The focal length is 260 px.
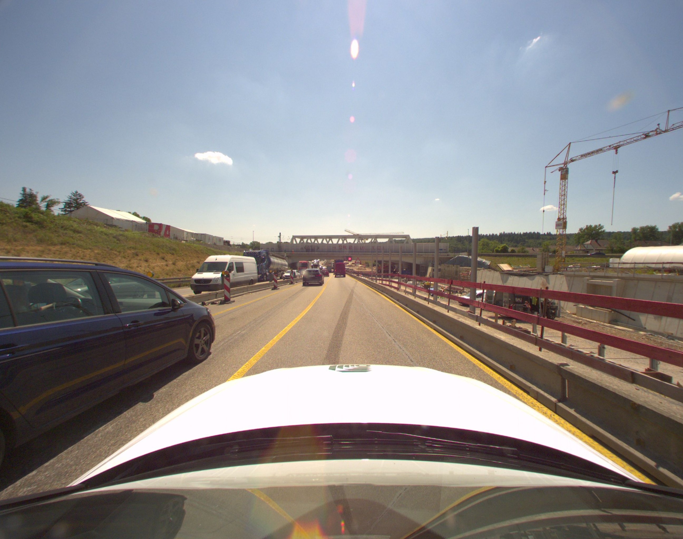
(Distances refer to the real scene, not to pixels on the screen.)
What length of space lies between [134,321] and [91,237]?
101ft

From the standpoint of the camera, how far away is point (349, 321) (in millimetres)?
7348

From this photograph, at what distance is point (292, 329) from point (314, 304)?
4.26 m

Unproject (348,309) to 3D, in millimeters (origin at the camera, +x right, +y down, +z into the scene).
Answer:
(74, 1543, 9719)

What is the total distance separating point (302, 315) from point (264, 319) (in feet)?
3.92

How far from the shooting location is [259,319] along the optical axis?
798cm

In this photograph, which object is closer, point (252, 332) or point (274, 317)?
point (252, 332)

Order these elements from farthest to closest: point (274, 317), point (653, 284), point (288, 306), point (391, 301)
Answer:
point (653, 284) → point (391, 301) → point (288, 306) → point (274, 317)

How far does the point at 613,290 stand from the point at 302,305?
33.5 m

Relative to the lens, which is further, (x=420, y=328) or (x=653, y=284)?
(x=653, y=284)

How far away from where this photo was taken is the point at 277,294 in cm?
1552

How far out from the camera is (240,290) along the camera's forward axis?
1534cm

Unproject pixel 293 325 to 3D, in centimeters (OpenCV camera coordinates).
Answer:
(-144, 155, 693)

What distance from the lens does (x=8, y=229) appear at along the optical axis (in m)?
18.1

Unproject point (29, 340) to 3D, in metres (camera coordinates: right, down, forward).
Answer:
(-2.40, 0.55, 1.93)

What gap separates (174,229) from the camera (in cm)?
5875

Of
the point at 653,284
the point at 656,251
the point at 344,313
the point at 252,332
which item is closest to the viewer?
the point at 252,332

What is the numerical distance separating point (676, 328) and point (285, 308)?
1246 inches

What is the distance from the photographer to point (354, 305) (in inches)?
426

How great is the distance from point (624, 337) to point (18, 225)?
151 feet

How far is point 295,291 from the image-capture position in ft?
58.0

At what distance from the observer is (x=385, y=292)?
1473cm
